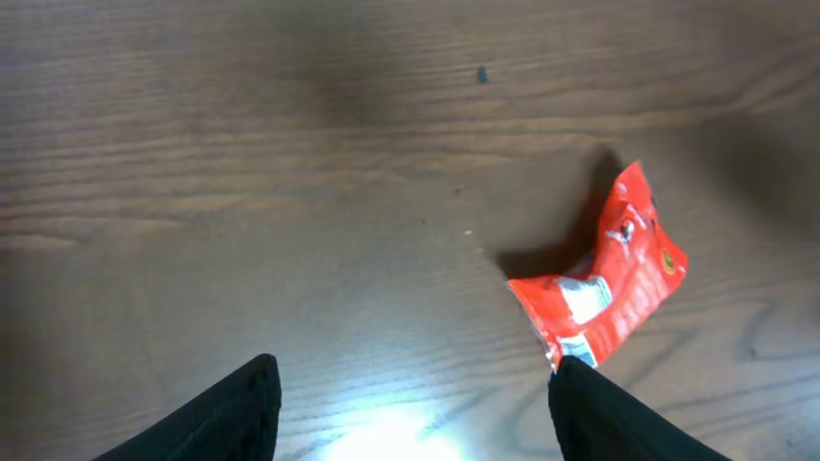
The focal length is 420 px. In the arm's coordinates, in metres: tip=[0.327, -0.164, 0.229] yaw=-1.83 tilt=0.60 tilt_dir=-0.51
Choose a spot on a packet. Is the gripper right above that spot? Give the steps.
Packet: pixel (602, 282)
Spot straight below the gripper: (360, 311)
Gap right in the image ≈ 0.174 m
Gap up in the image ≈ 0.023 m
Image right, in the arm's axes = (cos(yaw), sin(yaw)) = (cos(-1.83), sin(-1.83)) = (-0.256, -0.967)
Image up, in the arm's axes = (-sin(yaw), cos(yaw)) = (0.967, -0.256)
Move = gap right * image right + gap up * image up = 0.174 * (-0.256, -0.967) + 0.023 * (0.967, -0.256) = (-0.022, -0.174) m
Goal = tip + move = (0.327, -0.164) + (-0.022, -0.174) = (0.305, -0.338) m
Length of the move = sqrt((-0.022)^2 + (-0.174)^2) = 0.175 m
Lined up (within 0.02 m)? 0.175 >= 0.02, so no
